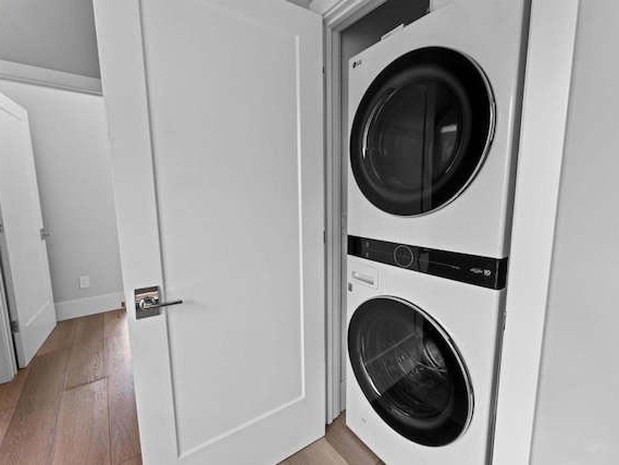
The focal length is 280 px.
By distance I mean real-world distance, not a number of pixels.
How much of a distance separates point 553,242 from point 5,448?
2.49m

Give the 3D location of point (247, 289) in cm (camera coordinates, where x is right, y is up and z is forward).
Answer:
(-26, -24, 117)

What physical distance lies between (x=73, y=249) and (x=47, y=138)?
3.56ft

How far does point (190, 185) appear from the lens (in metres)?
1.02

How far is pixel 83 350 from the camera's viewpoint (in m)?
2.31

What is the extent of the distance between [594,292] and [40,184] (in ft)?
12.6

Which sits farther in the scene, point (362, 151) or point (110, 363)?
point (110, 363)

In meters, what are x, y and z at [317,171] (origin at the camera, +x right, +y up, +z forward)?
(0.04, 0.28, 1.28)

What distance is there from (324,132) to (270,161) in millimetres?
344

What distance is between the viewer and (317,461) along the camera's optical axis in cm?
133

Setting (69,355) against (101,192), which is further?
(101,192)

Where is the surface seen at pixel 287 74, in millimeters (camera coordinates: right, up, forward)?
(-89, 662, 1166)

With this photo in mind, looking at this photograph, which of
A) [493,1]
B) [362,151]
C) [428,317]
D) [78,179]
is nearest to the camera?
[493,1]

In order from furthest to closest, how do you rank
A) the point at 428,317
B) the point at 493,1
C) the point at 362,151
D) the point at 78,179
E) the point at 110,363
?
the point at 78,179, the point at 110,363, the point at 362,151, the point at 428,317, the point at 493,1

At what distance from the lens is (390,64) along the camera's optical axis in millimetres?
1009

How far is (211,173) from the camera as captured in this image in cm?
105

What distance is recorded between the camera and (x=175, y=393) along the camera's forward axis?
3.49 ft

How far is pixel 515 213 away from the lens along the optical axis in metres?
0.74

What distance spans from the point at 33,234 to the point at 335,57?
8.96ft

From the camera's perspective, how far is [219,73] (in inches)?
40.5

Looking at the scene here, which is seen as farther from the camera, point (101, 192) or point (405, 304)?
point (101, 192)

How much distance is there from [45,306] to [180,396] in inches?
89.3

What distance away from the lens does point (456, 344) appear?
2.91ft
